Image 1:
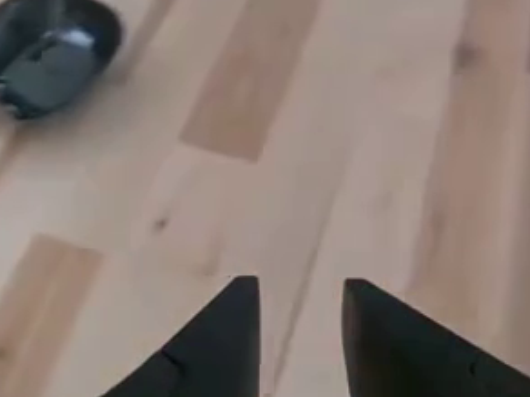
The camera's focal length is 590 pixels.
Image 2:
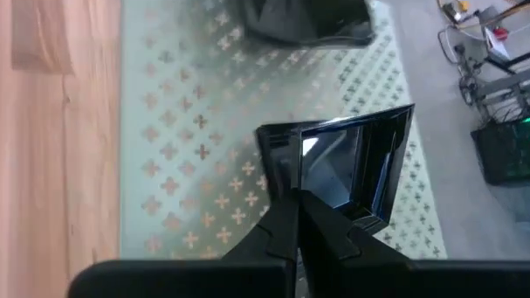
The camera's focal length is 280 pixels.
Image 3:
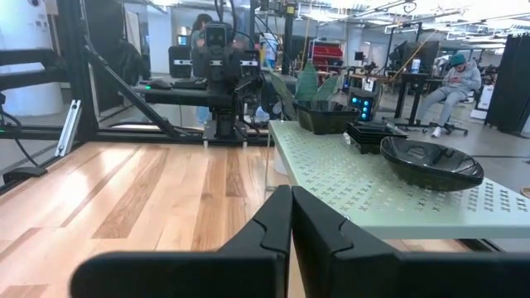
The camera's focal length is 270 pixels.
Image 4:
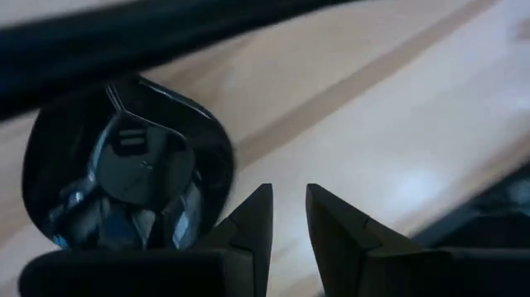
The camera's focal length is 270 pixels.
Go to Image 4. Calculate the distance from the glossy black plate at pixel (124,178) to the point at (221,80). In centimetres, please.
6.9 centimetres
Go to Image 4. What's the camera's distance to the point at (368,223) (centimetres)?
7.1 centimetres
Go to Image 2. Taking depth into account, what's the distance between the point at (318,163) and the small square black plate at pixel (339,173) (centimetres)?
1.3 centimetres
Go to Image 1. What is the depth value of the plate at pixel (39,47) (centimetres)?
32.7 centimetres
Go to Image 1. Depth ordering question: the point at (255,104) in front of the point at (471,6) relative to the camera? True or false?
true
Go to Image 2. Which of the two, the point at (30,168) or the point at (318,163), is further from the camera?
the point at (30,168)
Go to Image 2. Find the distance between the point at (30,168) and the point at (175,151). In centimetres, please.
15.8 centimetres
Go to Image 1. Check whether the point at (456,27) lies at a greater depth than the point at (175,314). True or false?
true
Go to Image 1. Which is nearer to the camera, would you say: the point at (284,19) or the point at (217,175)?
the point at (217,175)
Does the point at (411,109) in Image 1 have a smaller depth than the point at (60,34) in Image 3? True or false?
true
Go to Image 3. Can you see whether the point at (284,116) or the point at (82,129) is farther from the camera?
the point at (82,129)
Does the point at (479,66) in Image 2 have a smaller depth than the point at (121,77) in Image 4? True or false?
false
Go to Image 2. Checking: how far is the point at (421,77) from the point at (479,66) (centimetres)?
96.9 centimetres
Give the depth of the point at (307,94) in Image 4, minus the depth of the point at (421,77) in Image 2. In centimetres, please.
-205.4 centimetres
